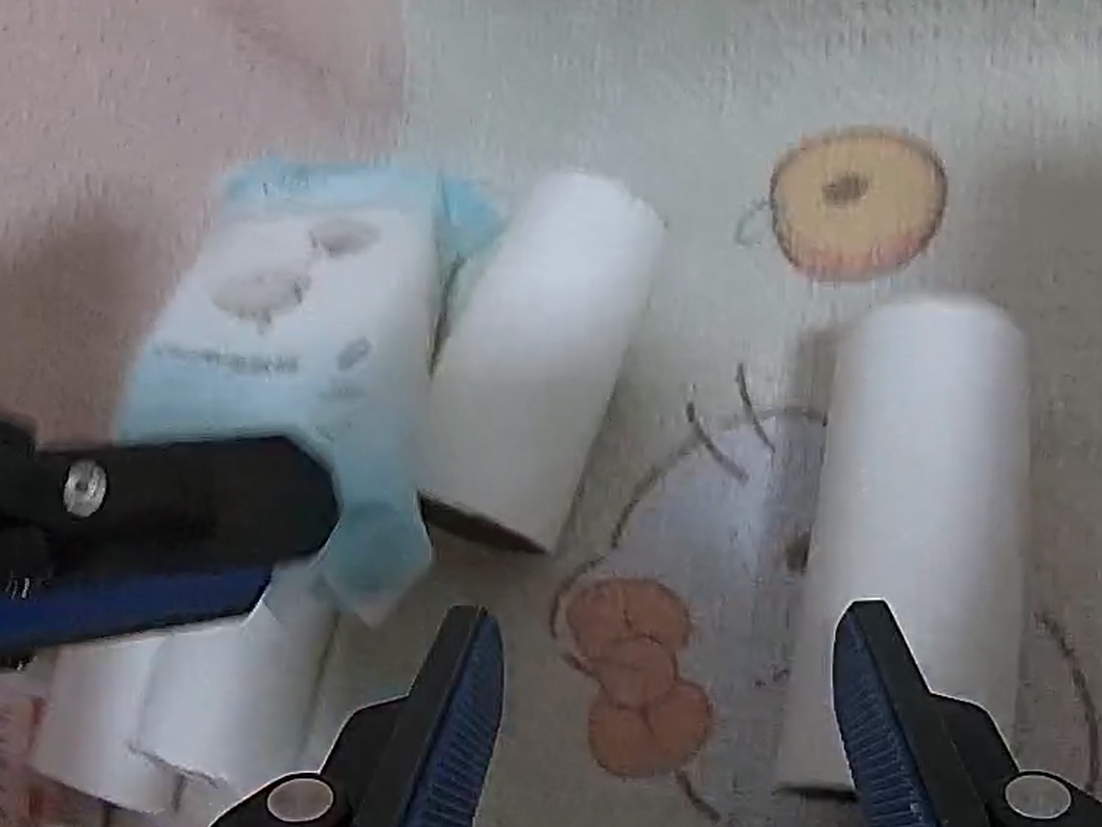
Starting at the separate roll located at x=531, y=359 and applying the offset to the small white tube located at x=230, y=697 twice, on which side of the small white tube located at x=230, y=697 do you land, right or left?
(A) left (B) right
(A) left
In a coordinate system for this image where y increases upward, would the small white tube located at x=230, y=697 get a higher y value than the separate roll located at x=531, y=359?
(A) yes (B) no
(B) no
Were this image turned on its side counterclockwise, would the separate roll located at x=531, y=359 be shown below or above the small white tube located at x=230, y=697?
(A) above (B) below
(A) above
